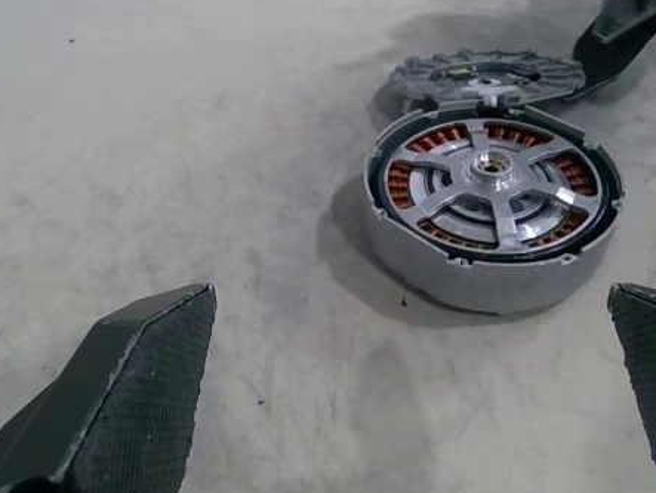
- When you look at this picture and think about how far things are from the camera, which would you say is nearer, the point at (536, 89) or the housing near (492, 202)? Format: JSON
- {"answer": "housing near (492, 202)"}
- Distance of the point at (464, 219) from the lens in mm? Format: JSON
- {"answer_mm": 197}
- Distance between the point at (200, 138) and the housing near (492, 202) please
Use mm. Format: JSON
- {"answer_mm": 146}
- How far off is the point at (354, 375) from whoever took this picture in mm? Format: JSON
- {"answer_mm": 182}
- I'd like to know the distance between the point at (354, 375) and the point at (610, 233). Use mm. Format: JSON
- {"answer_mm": 94}
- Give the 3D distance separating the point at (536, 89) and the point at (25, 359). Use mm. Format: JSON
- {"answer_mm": 229}
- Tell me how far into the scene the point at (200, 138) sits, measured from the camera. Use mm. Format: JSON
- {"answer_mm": 277}
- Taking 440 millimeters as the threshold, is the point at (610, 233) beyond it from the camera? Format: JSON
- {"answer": false}
